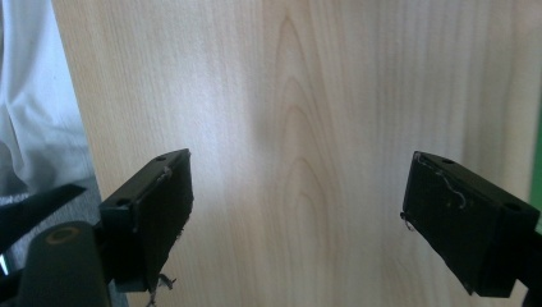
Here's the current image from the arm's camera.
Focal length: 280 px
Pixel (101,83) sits 6.2 in from the camera.
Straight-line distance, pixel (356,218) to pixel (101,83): 6.6 in.
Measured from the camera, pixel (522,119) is 5.8 in away.
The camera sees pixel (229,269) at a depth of 7.1 in.
